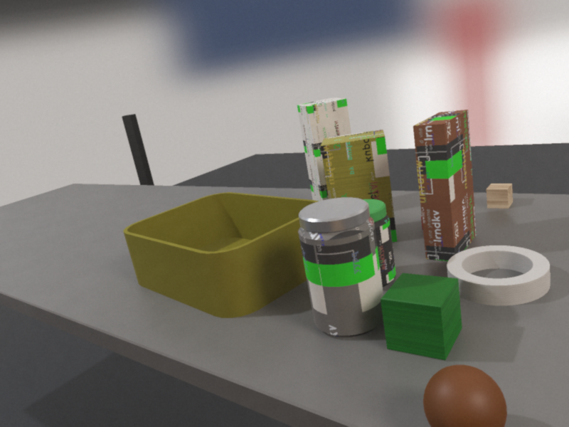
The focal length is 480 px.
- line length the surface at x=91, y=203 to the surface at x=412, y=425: 1248mm.
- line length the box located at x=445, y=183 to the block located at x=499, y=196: 234mm.
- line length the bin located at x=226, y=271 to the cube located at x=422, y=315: 241mm.
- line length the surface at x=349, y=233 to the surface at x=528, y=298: 212mm.
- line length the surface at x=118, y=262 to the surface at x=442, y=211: 572mm.
